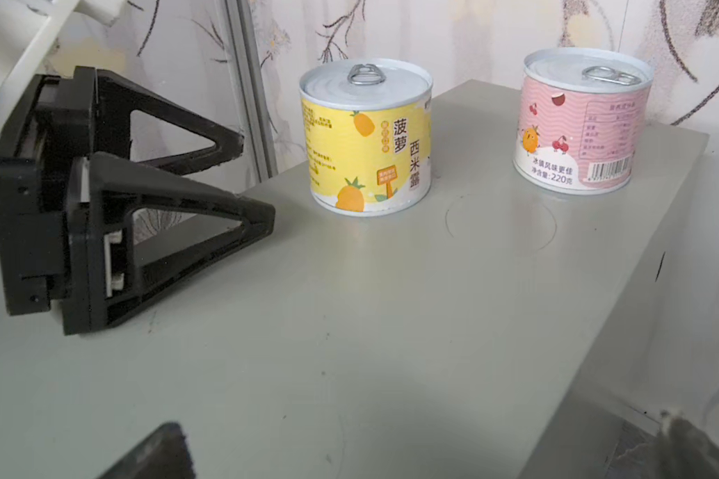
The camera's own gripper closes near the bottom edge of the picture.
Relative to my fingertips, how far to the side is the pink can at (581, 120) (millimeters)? Right: 92 mm
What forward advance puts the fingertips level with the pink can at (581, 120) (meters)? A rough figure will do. About 0.18 m
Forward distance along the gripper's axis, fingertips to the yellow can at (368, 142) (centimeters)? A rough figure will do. About 17 cm
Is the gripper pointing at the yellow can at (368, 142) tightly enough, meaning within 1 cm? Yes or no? No
